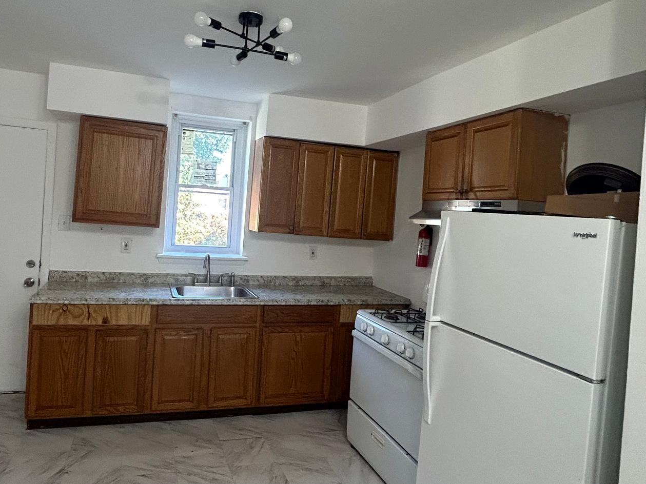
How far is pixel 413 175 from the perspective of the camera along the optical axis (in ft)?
12.2

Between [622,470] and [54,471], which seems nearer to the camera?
[622,470]

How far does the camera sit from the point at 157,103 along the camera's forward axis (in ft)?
10.2

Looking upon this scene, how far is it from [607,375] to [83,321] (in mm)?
2741

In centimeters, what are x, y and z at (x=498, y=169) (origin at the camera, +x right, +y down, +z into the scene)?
(91, -39, 249)

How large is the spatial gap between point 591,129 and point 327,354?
7.28ft

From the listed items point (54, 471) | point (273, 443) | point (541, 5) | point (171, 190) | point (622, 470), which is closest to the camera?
point (622, 470)

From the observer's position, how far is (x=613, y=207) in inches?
65.6

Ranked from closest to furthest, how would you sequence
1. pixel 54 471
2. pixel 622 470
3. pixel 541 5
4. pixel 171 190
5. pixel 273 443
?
pixel 622 470 < pixel 541 5 < pixel 54 471 < pixel 273 443 < pixel 171 190

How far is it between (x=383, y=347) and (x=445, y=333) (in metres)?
0.71

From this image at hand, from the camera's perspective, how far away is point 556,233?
1602 mm

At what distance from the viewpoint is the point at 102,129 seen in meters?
2.96

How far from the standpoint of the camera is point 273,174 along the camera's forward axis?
11.4 feet

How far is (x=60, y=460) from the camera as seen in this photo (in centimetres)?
242

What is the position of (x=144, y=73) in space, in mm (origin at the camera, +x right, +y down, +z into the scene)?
(-1305, -1234, 2970)

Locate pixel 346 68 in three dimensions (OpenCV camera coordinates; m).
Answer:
(0.13, -1.10, 2.77)

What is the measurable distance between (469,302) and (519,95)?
1099 mm

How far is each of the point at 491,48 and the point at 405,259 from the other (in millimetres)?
1792

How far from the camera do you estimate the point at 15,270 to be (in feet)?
9.97

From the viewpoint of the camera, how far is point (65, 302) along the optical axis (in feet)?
8.74

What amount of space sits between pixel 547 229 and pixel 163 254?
110 inches

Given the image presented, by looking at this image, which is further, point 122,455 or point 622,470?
point 122,455

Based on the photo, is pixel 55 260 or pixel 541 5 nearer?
pixel 541 5
